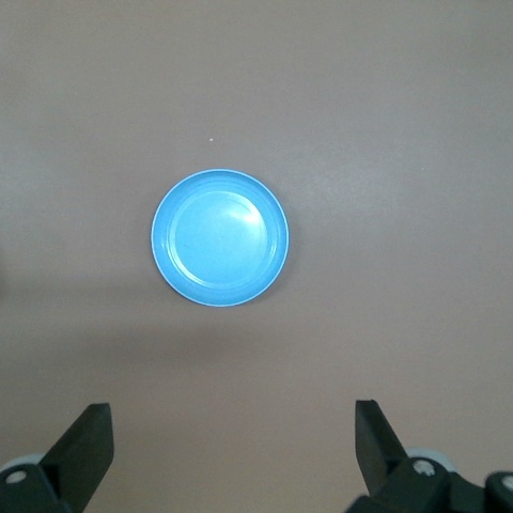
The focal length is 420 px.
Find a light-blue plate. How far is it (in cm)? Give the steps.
Position in the image: (219, 227)
Opposite edges: (220, 169), (220, 306)
Apparent span = 306 - 169 = 137 px
Physical span ~ 19.9 cm
Distance from the camera = focal length * physical span / apparent span = 420 * 19.9 / 137 = 61.0 cm
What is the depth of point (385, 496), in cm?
9.2
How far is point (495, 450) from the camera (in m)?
0.637
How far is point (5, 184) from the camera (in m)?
0.611
